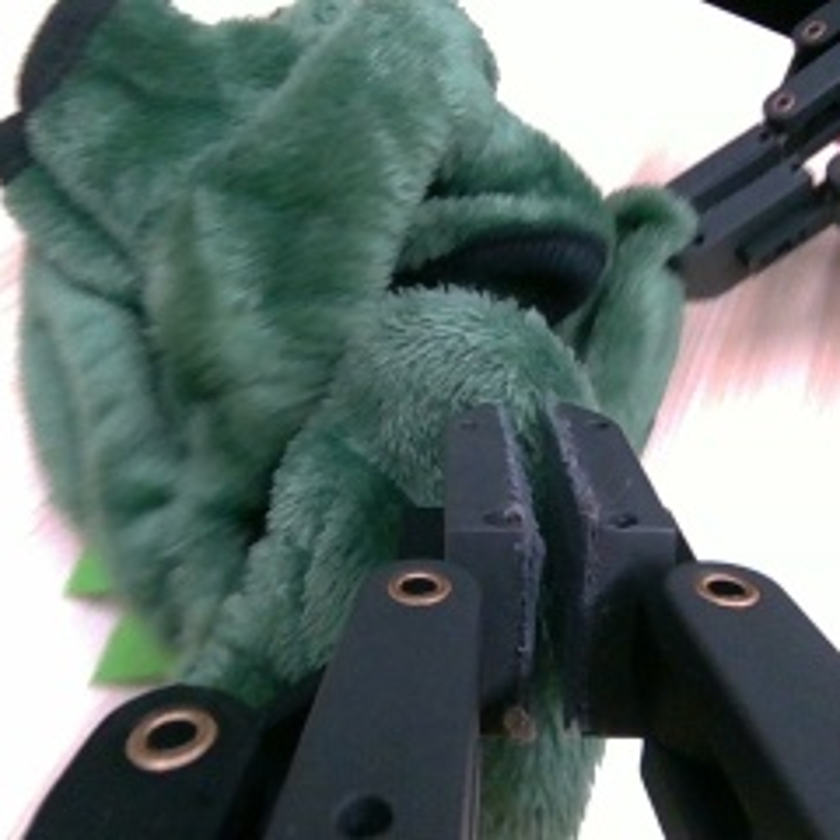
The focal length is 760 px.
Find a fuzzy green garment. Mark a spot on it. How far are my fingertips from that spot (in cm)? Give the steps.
Where the fingertips would meet: pixel (523, 470), depth ≈ 11.4 cm
Fuzzy green garment: pixel (253, 166), depth ≈ 14.2 cm
Ahead = object depth - fingertip depth = 14.2 - 11.4 = 2.8 cm
Right of the fingertips ≈ -4.8 cm
Down from the fingertips ≈ -5.5 cm
Straight-line distance = √(ahead² + right² + down²) = √(2.8² + (-4.8)² + (-5.5)²) = 7.8 cm
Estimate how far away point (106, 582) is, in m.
0.156
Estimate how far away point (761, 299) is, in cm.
24.8
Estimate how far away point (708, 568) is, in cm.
7.5
